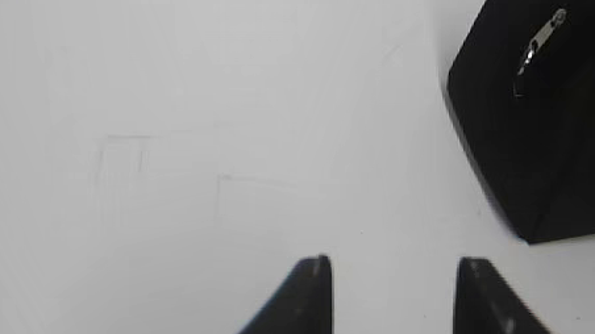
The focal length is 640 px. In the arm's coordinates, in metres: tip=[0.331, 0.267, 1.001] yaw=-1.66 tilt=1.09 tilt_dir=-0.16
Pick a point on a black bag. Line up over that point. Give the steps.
Black bag: pixel (593, 99)
Going straight down, the gripper lands: below the picture
Error right in the picture: about 0.127 m
Error up in the picture: about 0.193 m
Picture right, in the arm's axes = (cos(yaw), sin(yaw)) = (cos(-1.66), sin(-1.66)) = (-0.089, -0.996)
Picture up, in the arm's axes = (-sin(yaw), cos(yaw)) = (0.996, -0.089)
Move = error right * picture right + error up * picture up = 0.127 * (-0.089, -0.996) + 0.193 * (0.996, -0.089) = (0.181, -0.144) m
Target = tip + move = (0.331, 0.267) + (0.181, -0.144) = (0.512, 0.123) m
Length of the move = sqrt(0.181^2 + (-0.144)^2) = 0.231 m
Already lined up (within 0.02 m)? 0.231 >= 0.02, so no
